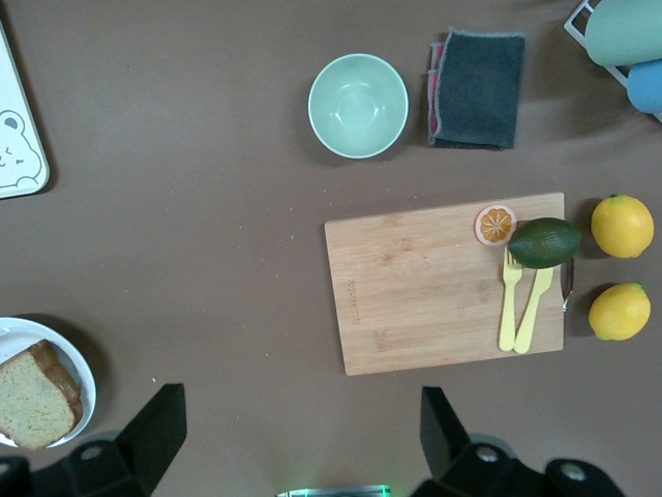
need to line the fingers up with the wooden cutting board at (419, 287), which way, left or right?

right

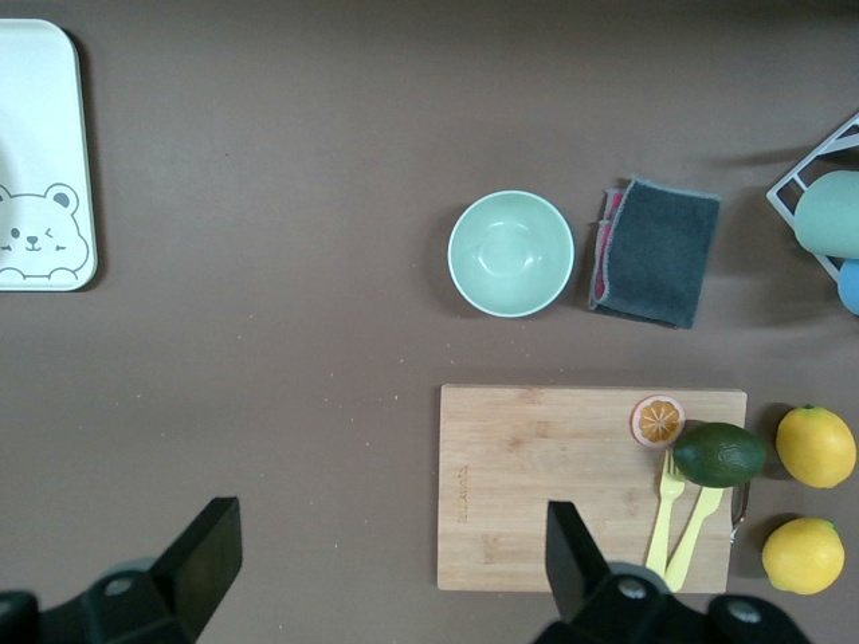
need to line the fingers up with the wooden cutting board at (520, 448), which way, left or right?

right

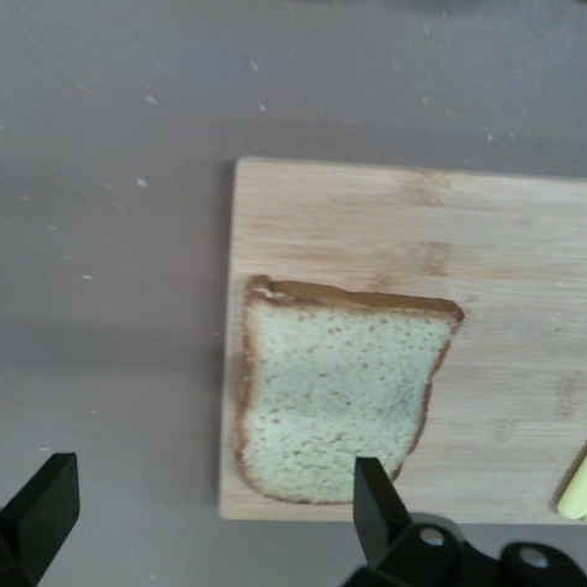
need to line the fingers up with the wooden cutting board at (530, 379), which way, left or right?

right

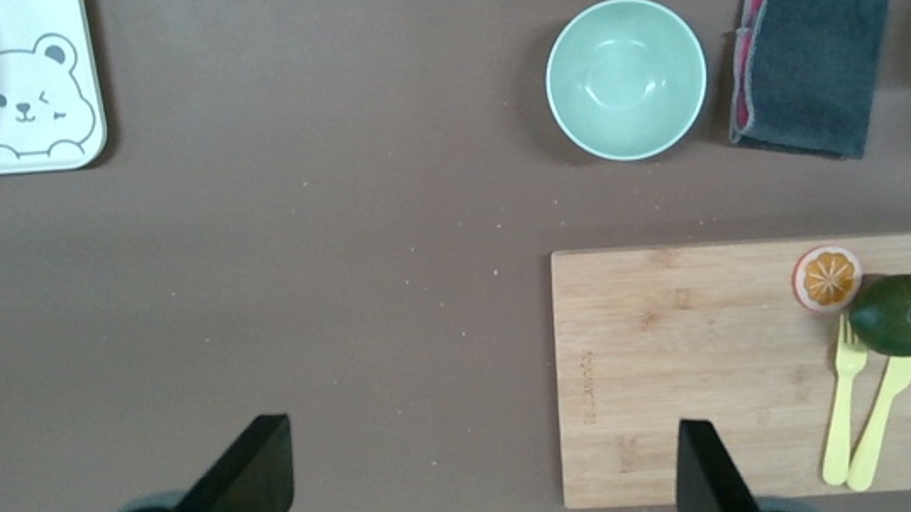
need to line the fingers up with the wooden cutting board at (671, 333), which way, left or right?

right

